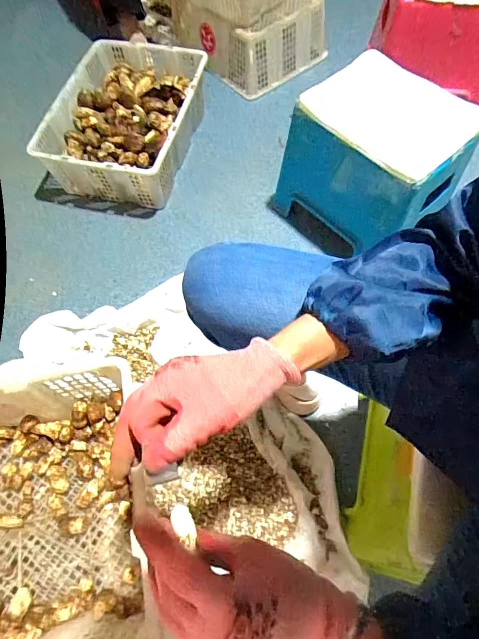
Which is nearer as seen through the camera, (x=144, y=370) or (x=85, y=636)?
(x=85, y=636)

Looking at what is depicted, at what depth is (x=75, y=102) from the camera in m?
1.025

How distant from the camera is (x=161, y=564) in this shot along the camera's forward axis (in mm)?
240

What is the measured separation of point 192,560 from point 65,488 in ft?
1.447

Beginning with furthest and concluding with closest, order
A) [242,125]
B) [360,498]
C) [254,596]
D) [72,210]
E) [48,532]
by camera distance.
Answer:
[242,125] > [72,210] > [360,498] > [48,532] > [254,596]

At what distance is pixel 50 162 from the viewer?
92.3cm

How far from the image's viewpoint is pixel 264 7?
1155 millimetres

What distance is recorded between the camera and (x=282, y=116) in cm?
115.6

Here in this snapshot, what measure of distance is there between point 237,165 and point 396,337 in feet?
2.990

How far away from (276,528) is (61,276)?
74.8 centimetres

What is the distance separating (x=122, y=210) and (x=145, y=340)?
1.285ft

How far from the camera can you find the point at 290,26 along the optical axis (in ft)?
3.786

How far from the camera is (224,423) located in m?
0.283

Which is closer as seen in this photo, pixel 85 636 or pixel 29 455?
pixel 85 636

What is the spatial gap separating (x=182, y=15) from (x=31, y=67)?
51.0cm

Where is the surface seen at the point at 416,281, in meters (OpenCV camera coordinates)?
(0.153, -0.033, 0.330)

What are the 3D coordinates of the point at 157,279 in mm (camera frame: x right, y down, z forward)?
(-206, -101, 954)

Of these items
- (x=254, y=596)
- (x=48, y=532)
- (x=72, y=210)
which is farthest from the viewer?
(x=72, y=210)

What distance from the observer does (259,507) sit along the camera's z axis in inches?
28.45

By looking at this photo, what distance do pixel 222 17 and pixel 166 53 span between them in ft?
0.933

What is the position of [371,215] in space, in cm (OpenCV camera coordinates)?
(30.9, -24.4, 89.3)

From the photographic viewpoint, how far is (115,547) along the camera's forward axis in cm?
57.4

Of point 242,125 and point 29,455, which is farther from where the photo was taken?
point 242,125
